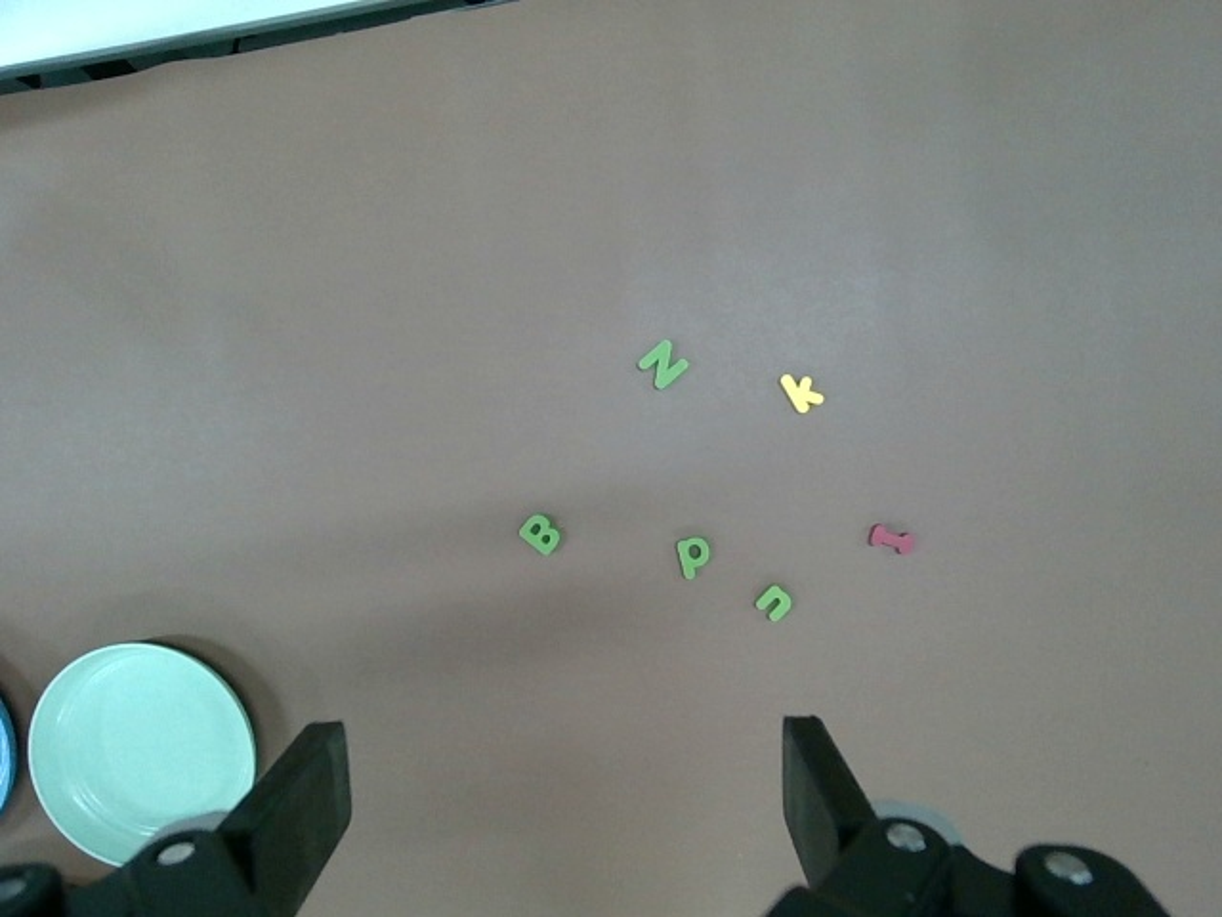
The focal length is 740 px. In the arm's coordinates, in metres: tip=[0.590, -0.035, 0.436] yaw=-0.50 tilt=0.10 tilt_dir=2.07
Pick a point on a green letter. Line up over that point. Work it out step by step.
Green letter: at (537, 530)
Going straight down, the gripper lands at: (644, 502)
Error right in the image: about -0.088 m
Error up in the image: about -0.023 m
Image right, in the arm's axes = (cos(yaw), sin(yaw)) = (cos(-0.50), sin(-0.50)) = (0.878, -0.479)
Image up, in the arm's axes = (-sin(yaw), cos(yaw)) = (0.479, 0.878)
Move = error right * image right + error up * image up = -0.088 * (0.878, -0.479) + (-0.023) * (0.479, 0.878) = (-0.088, 0.022) m
Target = tip + move = (0.590, -0.035) + (-0.088, 0.022) = (0.502, -0.013) m
Length of the move = sqrt((-0.088)^2 + 0.022^2) = 0.091 m
Lined up before the move (within 0.02 m)? 0.091 >= 0.02, so no
